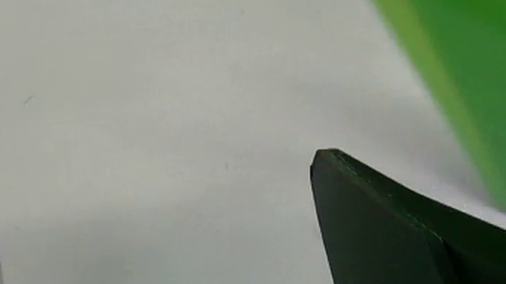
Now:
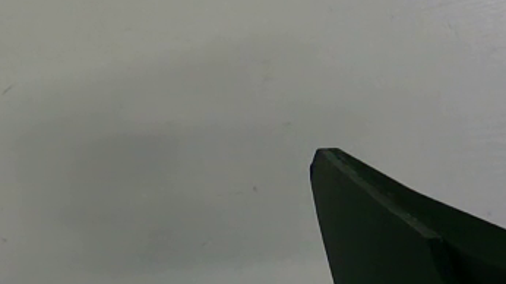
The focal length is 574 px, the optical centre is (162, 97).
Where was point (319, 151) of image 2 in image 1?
on the gripper
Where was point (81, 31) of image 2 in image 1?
[89, 50]
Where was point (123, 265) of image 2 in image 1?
[121, 243]
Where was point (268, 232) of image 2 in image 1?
[240, 202]
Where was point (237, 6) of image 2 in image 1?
[212, 26]
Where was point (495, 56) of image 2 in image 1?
[400, 53]
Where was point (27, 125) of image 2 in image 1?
[41, 129]
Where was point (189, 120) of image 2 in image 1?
[176, 116]
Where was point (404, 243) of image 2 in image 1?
on the gripper
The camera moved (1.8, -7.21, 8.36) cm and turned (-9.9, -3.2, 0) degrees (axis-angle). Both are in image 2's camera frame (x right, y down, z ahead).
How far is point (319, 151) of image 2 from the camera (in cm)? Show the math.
Same point in image 1: it moves with the camera, so can't triangulate
Depth ≈ 14.6 cm
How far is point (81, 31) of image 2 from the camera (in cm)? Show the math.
Same point in image 1: (89, 50)
Lens distortion: small
Corrected for the turn = (89, 50) rotated by (9.9, 3.2, 0) degrees = (120, -52)
Shift in y = -52 - 31 = -83 px
Pixels from centre = -52 - 97 = -149 px
Depth = (focal length * move down - pixels from centre * move ahead) / shift = (574 * (-7.21) - (-149) * 8.36) / (-83) = (-4138.54 - (-1245.64)) / (-83) = -2892.9 / (-83) = 34.9 cm
